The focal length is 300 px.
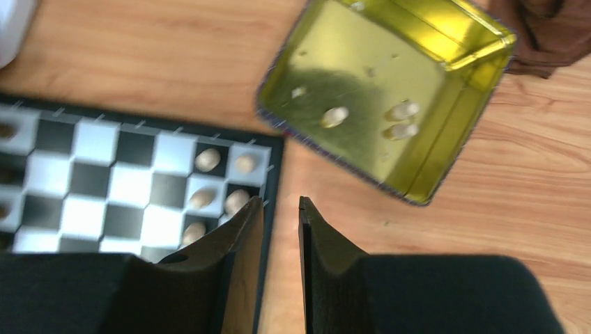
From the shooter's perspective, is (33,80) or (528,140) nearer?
(33,80)

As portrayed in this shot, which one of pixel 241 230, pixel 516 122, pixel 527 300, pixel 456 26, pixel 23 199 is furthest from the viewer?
pixel 516 122

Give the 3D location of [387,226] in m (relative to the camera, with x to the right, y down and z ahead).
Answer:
(0.094, 0.061, 0.297)

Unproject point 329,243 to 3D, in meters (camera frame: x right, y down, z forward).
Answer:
(0.011, 0.023, 0.086)

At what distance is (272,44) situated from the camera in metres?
0.281

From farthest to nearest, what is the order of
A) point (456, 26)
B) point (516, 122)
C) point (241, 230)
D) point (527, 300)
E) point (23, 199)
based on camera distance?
point (516, 122) → point (456, 26) → point (23, 199) → point (241, 230) → point (527, 300)

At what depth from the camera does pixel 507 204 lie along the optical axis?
1.022ft

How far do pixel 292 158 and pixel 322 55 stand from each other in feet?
0.333

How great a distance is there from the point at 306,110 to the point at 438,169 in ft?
0.424

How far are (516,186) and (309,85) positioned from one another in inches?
9.56

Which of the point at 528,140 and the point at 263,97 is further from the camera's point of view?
the point at 528,140

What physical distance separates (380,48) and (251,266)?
256mm

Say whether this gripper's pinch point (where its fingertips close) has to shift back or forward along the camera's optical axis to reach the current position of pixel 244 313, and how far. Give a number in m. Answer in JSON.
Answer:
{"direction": "back", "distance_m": 0.057}

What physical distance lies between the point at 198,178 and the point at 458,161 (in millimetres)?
255

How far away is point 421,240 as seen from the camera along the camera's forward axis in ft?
0.988

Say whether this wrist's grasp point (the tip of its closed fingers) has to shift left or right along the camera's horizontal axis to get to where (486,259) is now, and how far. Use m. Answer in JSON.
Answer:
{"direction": "right", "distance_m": 0.028}

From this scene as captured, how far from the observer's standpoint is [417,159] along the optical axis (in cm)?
29.5

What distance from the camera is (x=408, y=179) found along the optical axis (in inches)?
11.58

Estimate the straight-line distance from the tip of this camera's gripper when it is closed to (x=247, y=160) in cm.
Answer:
12.0

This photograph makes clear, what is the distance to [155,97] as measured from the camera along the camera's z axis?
26.9 cm

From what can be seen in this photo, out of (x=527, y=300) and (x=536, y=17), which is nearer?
(x=527, y=300)

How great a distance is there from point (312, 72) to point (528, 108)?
0.234 m

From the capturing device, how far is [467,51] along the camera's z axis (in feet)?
0.971

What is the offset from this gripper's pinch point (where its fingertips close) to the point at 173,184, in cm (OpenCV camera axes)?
(-9.6, -0.3, 10.7)

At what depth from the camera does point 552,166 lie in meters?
0.317

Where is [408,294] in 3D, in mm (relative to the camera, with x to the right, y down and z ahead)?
(12, 13, 31)

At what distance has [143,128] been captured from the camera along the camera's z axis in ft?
0.829
